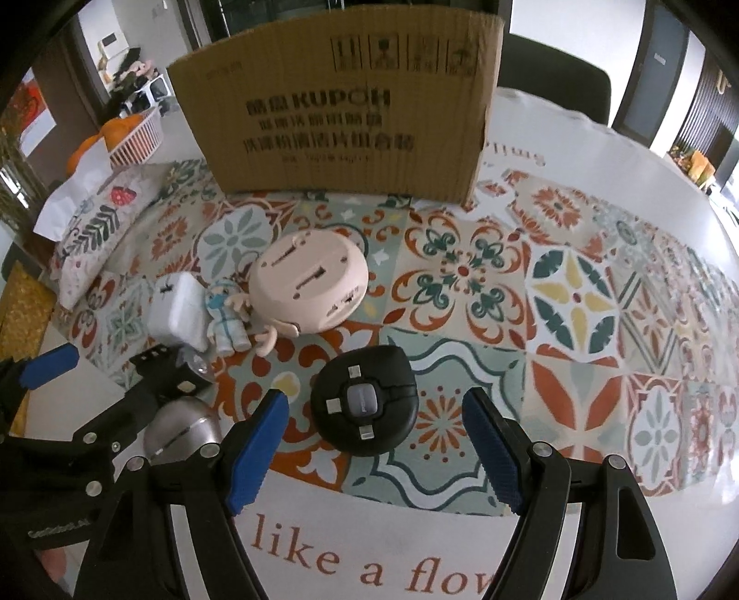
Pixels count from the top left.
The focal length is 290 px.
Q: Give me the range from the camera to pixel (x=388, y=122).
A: 14.9cm
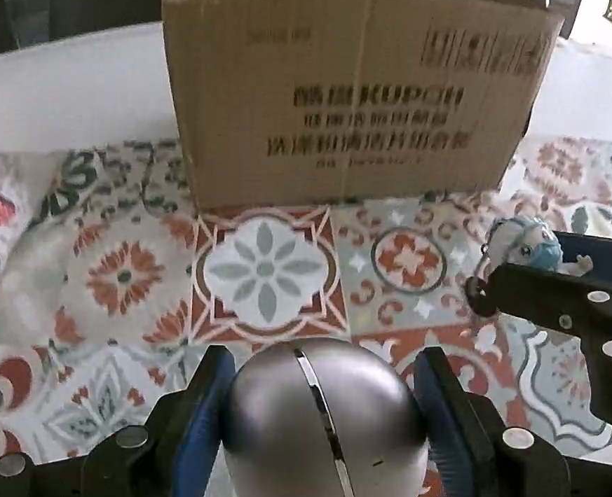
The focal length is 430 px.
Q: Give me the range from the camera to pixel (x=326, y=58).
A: 21.5cm
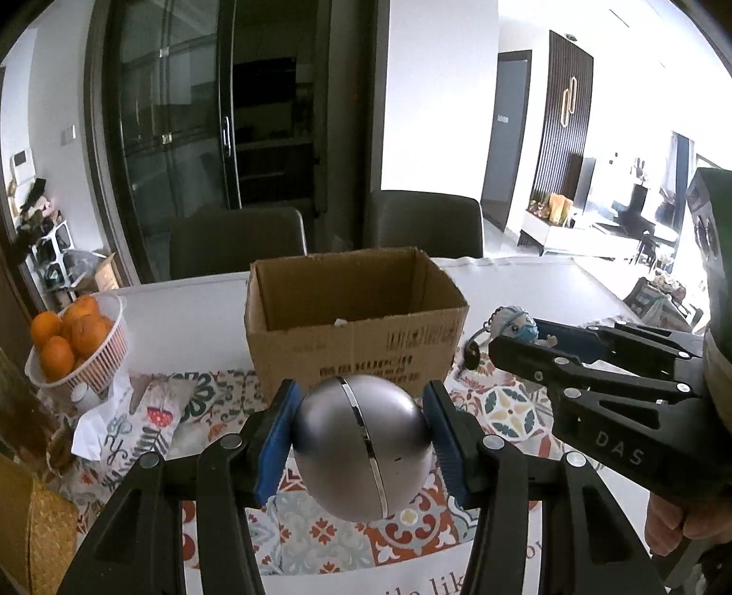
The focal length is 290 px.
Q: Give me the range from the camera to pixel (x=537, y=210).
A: 235.4cm
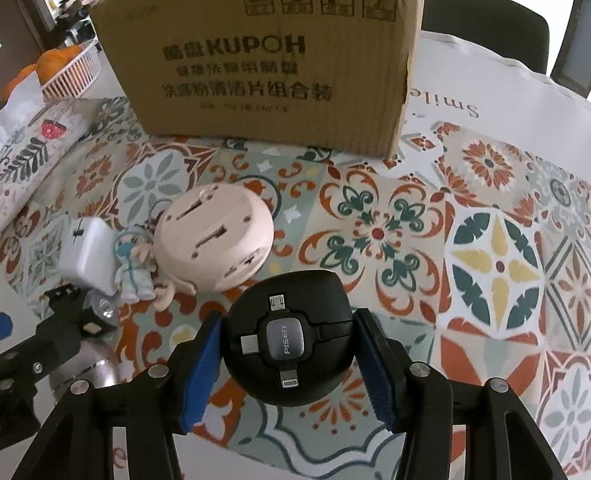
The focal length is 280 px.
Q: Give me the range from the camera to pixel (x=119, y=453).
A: 11.4cm
